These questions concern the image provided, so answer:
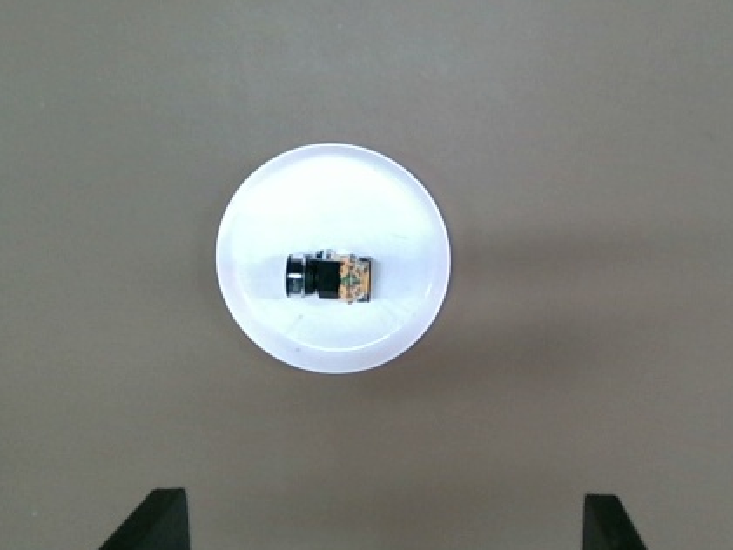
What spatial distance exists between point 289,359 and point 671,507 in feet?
1.186

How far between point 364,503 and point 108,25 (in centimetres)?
44.4

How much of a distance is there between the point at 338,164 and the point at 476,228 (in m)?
0.122

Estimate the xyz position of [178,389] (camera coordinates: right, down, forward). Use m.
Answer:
(-0.157, 0.096, 0.587)

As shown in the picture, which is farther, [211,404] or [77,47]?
[211,404]

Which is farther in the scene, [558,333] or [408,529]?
[408,529]

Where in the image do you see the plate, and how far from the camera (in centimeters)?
(295, 342), 56.8 centimeters

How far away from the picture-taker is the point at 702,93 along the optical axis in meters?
0.514

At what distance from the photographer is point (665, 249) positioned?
0.538 metres

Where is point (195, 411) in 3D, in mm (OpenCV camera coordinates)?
(-143, 116, 590)

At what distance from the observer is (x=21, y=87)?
55.0 centimetres

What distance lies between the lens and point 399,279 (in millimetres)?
552

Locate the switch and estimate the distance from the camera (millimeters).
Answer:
(329, 275), 528 millimeters

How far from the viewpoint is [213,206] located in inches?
21.93

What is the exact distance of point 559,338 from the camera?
0.558 meters

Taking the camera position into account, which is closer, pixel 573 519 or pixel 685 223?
pixel 685 223

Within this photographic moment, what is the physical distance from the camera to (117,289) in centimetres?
57.5

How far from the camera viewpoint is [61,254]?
0.572m

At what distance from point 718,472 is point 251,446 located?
1.347 feet
